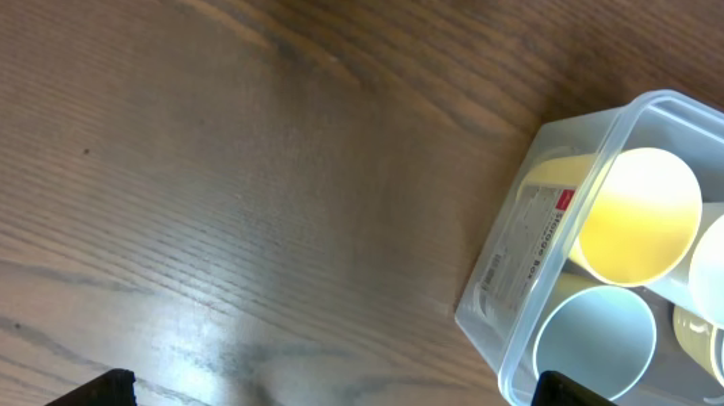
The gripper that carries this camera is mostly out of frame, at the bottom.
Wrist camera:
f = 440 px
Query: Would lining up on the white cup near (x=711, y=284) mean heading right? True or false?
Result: True
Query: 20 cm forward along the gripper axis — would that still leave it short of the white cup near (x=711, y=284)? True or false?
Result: False
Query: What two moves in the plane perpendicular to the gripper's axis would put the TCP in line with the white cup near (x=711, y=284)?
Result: 22.2 cm to the right / 6.2 cm down
